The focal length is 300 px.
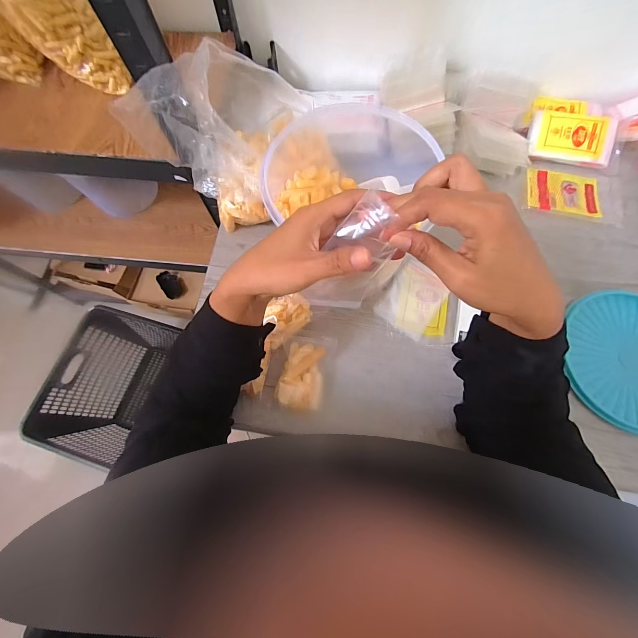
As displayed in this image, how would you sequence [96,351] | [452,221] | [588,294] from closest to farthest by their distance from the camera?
[452,221] → [588,294] → [96,351]

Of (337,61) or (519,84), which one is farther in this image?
(337,61)

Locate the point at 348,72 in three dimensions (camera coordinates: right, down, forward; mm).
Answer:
(57, -479, 589)

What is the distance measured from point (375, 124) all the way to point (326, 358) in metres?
0.42

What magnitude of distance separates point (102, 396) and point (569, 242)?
1.33 m

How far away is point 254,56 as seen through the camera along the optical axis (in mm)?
600

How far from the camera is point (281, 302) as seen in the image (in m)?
0.46

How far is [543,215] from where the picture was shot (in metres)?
0.50

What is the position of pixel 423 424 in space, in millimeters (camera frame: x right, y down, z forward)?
(149, 150, 431)

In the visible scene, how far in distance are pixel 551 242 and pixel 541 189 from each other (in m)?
0.11

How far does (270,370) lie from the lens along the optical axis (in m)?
0.46

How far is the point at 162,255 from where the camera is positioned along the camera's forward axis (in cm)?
85.3

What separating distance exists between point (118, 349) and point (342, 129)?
3.369ft

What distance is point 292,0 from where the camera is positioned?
0.52 meters

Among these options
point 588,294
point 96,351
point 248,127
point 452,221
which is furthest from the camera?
point 96,351

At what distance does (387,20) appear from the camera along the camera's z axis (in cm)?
49.0

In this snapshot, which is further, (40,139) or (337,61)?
(337,61)

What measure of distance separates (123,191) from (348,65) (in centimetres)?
68.6

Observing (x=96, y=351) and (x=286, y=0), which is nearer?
(x=286, y=0)

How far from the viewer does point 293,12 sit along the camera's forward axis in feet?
1.74

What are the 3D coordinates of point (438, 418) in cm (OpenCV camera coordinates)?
(17.0, 14.2, 43.0)

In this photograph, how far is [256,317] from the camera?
1.016ft

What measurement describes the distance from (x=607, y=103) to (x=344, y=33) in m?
0.52
